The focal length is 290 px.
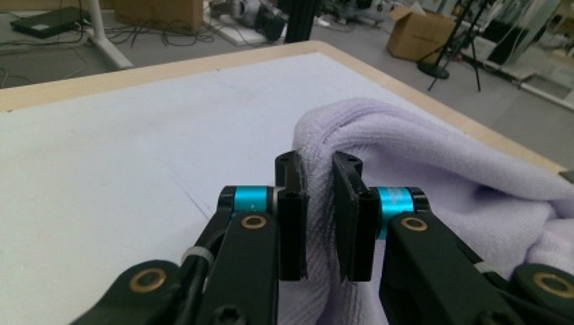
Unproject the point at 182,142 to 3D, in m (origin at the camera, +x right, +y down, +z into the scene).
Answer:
(-0.090, -0.017, 0.251)

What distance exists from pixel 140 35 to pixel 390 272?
2173mm

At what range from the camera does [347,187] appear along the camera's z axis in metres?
0.08

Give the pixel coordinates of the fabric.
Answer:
[433, 168]

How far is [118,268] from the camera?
163mm

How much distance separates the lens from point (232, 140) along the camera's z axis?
267 mm

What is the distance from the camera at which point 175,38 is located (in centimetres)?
191.5

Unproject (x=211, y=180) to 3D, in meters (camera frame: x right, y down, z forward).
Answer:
(-0.058, 0.014, 0.226)

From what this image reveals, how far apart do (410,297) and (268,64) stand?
1.262ft

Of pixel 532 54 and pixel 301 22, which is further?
pixel 532 54

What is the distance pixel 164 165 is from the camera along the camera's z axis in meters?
0.23

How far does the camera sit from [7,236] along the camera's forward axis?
0.16 metres

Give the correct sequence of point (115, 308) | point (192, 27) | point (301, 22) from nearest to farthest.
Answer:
point (115, 308), point (301, 22), point (192, 27)

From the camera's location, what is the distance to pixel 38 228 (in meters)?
0.17

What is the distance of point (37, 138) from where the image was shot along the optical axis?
0.22 metres

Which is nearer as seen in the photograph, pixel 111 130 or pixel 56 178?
pixel 56 178

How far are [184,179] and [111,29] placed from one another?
6.852ft

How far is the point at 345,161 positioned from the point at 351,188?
0.02 metres
